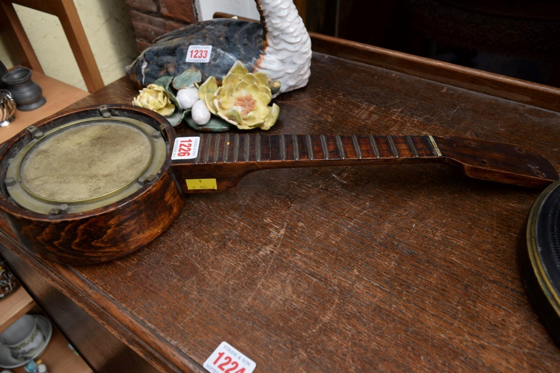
- the ceramic flower ornament @ [241, 98] length estimate: 8 cm
- farther from viewpoint the green ceramic leaf @ [210, 125] vs the wooden fretboard: The green ceramic leaf
- the ceramic flower ornament @ [241, 98] depth value: 50 cm
